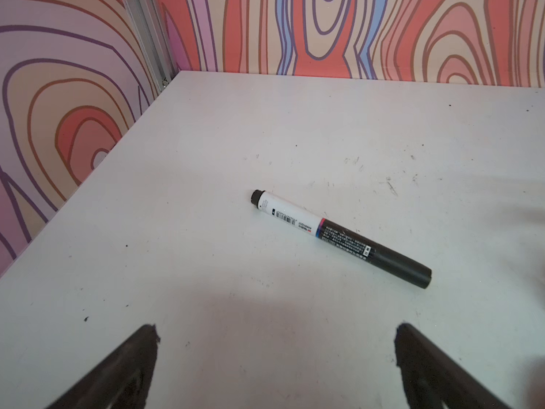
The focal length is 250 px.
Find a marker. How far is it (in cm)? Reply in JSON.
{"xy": [321, 227], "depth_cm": 19.0}
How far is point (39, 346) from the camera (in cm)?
16.1
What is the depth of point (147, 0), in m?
0.362
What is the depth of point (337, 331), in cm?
15.8
